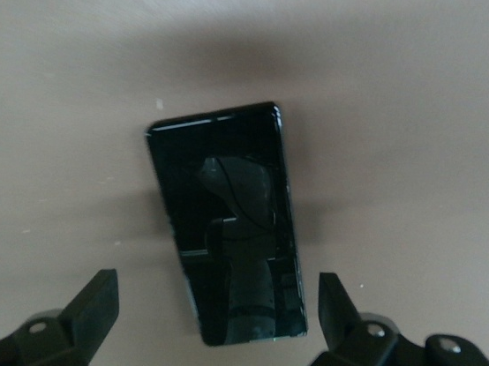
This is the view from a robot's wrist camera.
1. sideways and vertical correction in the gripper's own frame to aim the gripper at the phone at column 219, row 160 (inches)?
Left by 0.1 in, up by 2.1 in
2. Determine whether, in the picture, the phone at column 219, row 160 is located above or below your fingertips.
Above
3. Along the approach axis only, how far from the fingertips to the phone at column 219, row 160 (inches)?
1.2 in
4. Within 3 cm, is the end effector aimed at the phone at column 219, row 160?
No
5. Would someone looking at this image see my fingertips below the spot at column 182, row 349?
No
